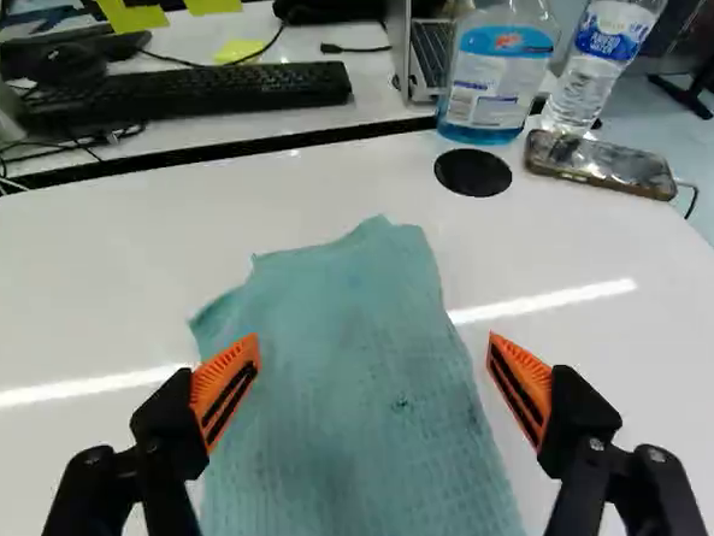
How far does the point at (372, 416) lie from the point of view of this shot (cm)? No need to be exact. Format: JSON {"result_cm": 17}
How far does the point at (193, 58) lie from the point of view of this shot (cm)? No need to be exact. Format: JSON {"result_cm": 53}
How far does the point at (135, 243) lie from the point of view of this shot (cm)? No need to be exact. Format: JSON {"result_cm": 29}
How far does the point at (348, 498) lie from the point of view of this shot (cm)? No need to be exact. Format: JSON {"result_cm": 15}
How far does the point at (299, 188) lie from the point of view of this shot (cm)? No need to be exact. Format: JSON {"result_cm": 33}
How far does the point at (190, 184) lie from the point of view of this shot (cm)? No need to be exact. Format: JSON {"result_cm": 34}
